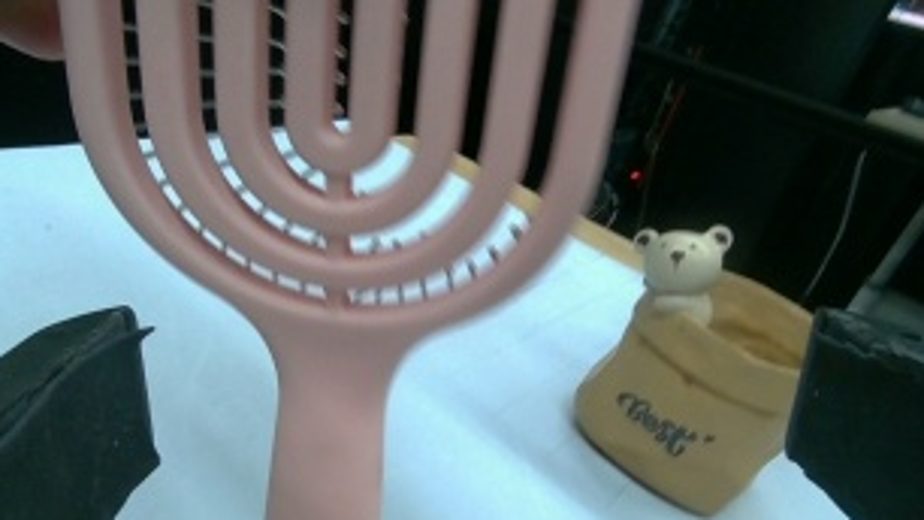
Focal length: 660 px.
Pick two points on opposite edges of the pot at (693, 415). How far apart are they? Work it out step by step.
True size ≈ 10.0 cm
Opposite edges: (652, 491), (734, 276)
Apparent size = √((734 − 652)² + (491 − 276)²) = 230 px
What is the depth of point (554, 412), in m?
0.305
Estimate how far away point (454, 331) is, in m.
0.347
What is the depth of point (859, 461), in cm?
8.0
